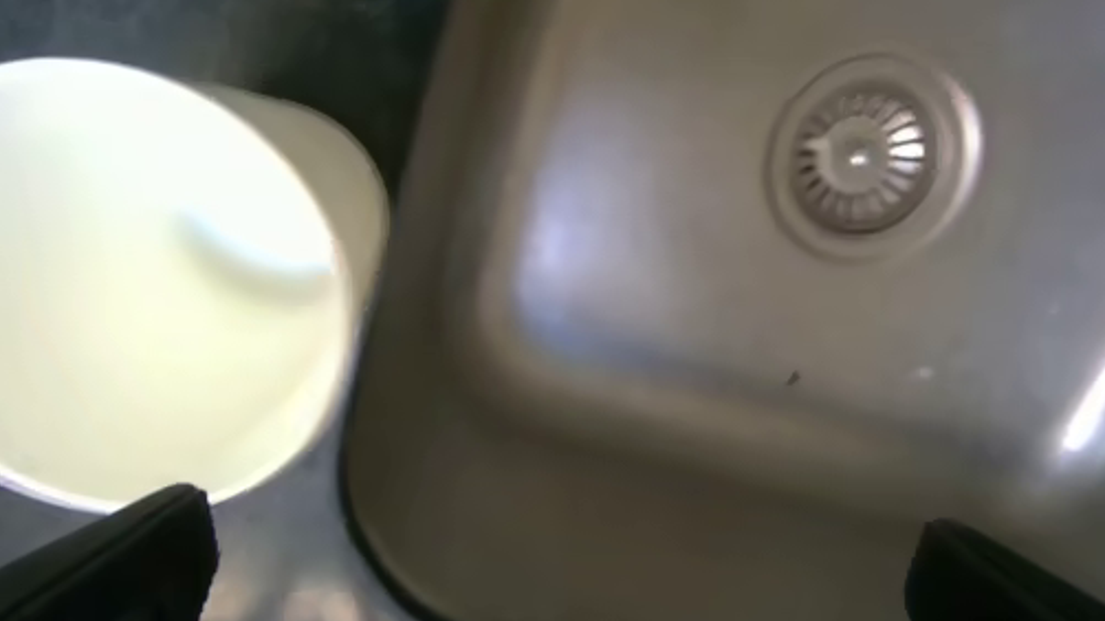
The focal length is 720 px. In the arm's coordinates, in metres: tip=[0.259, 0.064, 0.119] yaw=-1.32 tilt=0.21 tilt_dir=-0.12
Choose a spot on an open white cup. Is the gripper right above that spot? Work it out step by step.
Open white cup: pixel (91, 285)
Where the gripper would land: (537, 284)
Error right in the image: about -0.087 m
Error up in the image: about 0.017 m
Image right, in the arm's axes = (cos(yaw), sin(yaw)) = (cos(-1.32), sin(-1.32)) = (0.248, -0.969)
Image up, in the arm's axes = (-sin(yaw), cos(yaw)) = (0.969, 0.248)
Move = error right * image right + error up * image up = -0.087 * (0.248, -0.969) + 0.017 * (0.969, 0.248) = (-0.005, 0.089) m
Target = tip + move = (0.259, 0.064) + (-0.005, 0.089) = (0.254, 0.153) m
Distance to move = sqrt((-0.005)^2 + 0.089^2) = 0.089 m
Lined up (within 0.02 m)? 0.089 >= 0.02, so no
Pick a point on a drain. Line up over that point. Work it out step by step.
Drain: pixel (861, 150)
Where the gripper would land: (537, 284)
Error right in the image: about 0.089 m
Error up in the image: about 0.039 m
Image right, in the arm's axes = (cos(yaw), sin(yaw)) = (cos(-1.32), sin(-1.32)) = (0.248, -0.969)
Image up, in the arm's axes = (-sin(yaw), cos(yaw)) = (0.969, 0.248)
Move = error right * image right + error up * image up = 0.089 * (0.248, -0.969) + 0.039 * (0.969, 0.248) = (0.060, -0.077) m
Target = tip + move = (0.259, 0.064) + (0.060, -0.077) = (0.319, -0.013) m
Distance to move = sqrt(0.060^2 + (-0.077)^2) = 0.098 m
Lined up to begin with (within 0.02 m)? 0.098 >= 0.02, so no
